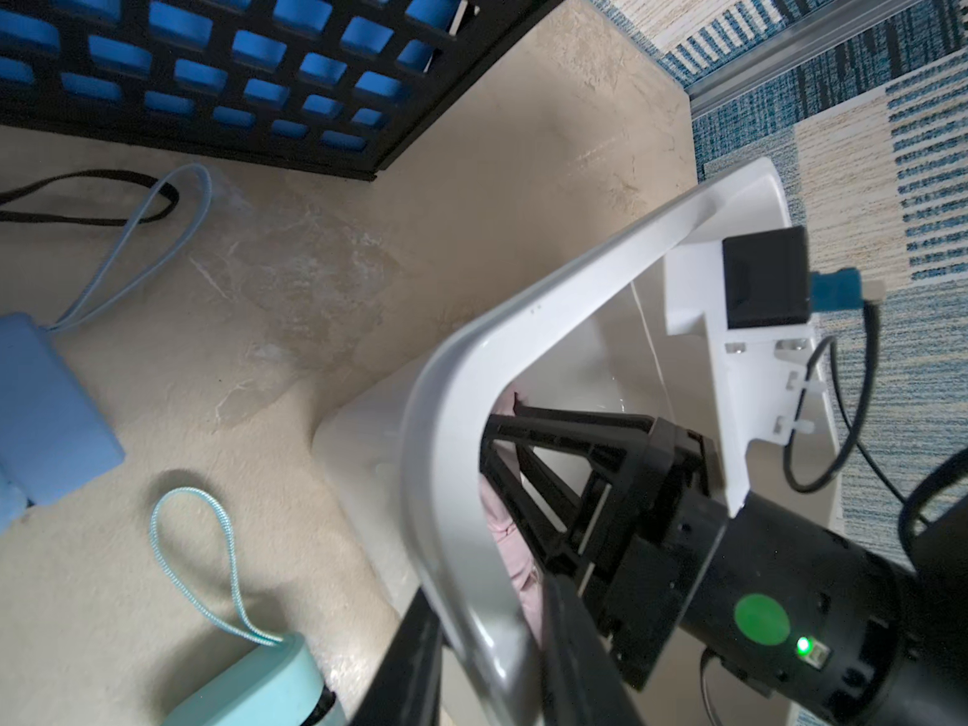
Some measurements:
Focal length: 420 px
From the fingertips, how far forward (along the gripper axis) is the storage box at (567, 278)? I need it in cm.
The approach depth from the fingertips to the storage box at (567, 278) is about 4.8 cm.
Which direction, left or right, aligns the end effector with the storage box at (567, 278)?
Relative to the end effector, the storage box at (567, 278) falls on the right.
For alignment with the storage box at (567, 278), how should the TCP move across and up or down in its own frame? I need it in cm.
The alignment correction needed for the storage box at (567, 278) in the gripper's own frame is 1.9 cm right and 5.6 cm up.
